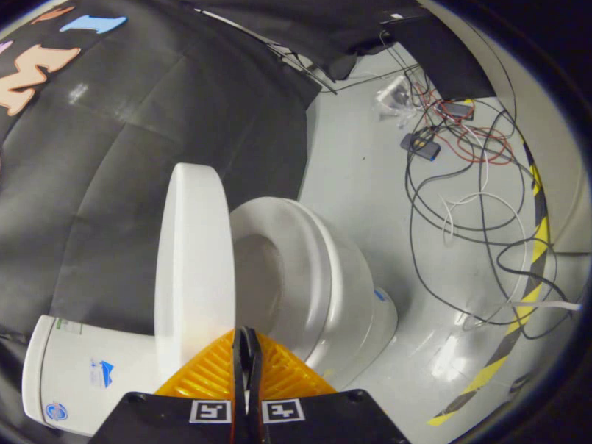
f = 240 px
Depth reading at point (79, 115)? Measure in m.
0.384
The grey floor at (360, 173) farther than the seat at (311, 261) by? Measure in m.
0.534
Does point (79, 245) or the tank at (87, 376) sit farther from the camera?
point (79, 245)
